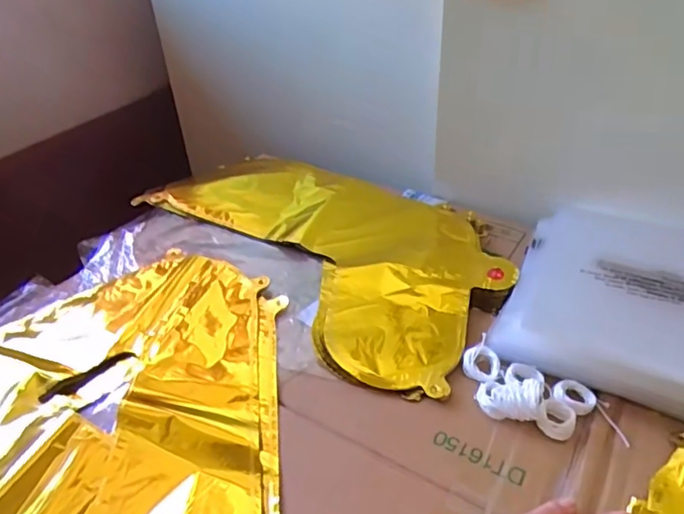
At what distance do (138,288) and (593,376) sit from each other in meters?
0.41

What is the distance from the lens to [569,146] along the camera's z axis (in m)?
0.74

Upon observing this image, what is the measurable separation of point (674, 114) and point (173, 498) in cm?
68.4

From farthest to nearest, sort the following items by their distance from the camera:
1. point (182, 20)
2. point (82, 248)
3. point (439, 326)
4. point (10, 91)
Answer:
point (10, 91) > point (182, 20) > point (82, 248) > point (439, 326)

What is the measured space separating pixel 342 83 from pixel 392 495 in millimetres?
731

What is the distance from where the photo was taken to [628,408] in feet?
1.37

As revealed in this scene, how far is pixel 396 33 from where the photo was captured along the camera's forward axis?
0.92 m

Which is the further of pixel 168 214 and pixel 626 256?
pixel 168 214

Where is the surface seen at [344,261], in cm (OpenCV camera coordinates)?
(0.2, 0.4, 56.4)

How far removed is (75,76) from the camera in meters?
1.12

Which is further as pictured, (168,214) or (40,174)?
(40,174)

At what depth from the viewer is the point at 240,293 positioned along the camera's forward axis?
516 millimetres

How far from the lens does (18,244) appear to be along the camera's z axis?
2.879ft

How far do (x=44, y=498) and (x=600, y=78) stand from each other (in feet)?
2.38

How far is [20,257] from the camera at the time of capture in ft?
2.92

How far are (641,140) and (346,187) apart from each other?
0.37m

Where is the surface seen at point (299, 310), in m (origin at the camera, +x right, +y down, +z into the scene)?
(-0.038, 0.048, 0.512)

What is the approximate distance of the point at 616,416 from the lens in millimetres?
413

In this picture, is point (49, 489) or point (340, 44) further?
point (340, 44)

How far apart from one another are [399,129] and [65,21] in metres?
0.63

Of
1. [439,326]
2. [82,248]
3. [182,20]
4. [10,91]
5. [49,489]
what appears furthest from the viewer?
[10,91]

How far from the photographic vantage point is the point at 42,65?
1050 mm

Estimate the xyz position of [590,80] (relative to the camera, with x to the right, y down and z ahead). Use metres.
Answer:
(0.311, -0.221, 0.718)
